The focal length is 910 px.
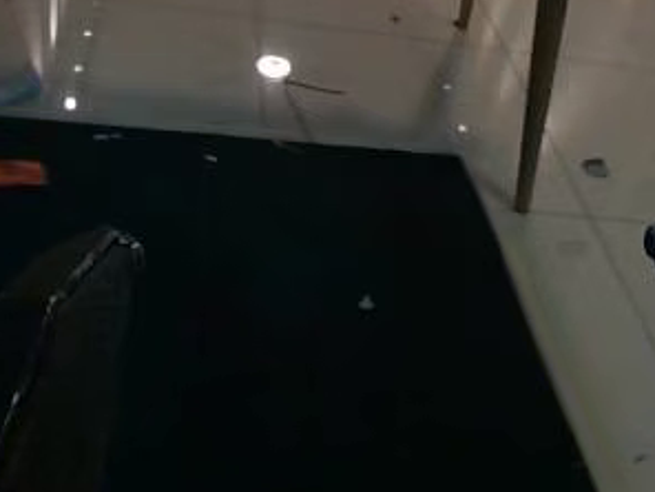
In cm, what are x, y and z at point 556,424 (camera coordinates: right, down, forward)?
(27.9, 21.4, 113.9)

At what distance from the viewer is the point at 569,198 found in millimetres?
1507

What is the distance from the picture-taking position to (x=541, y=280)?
1336 mm

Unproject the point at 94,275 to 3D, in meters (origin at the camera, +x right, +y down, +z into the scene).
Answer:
(-0.025, 0.003, 0.097)

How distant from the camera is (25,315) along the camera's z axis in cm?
8.6

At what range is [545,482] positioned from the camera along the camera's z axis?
1.072m

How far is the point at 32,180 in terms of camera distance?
4.174ft

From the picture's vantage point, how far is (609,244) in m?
1.433

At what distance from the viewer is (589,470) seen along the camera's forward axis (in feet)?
3.601

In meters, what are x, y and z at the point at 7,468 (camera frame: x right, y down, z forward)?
(-0.025, 0.018, 0.075)

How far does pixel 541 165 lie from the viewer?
1567 millimetres

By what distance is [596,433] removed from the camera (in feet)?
3.754
